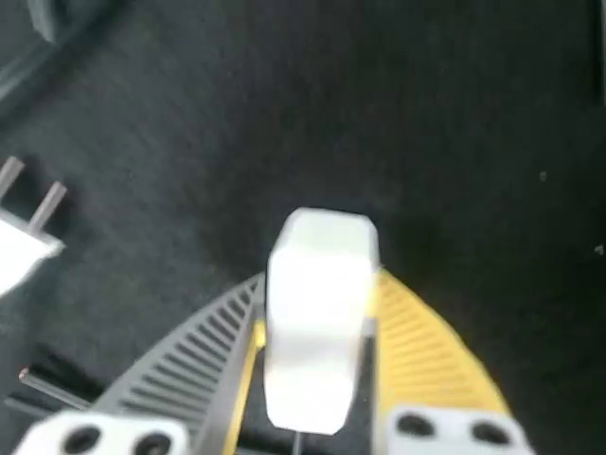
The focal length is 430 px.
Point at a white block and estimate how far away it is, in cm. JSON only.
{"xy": [323, 265], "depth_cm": 9.6}
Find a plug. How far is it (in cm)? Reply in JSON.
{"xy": [26, 245], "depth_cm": 10.6}
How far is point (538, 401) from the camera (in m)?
0.126
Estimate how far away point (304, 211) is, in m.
0.110
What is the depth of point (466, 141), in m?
0.104
